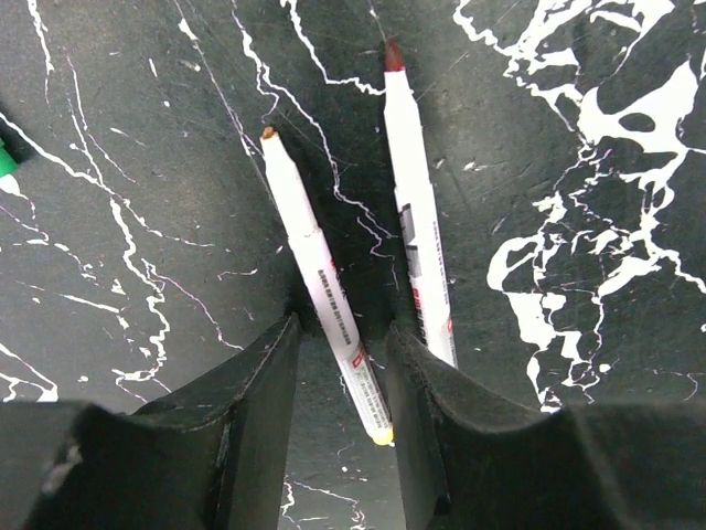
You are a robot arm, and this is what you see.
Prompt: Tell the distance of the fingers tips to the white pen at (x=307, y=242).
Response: approximately 38 millimetres

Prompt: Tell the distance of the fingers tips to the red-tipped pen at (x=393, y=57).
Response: approximately 85 millimetres

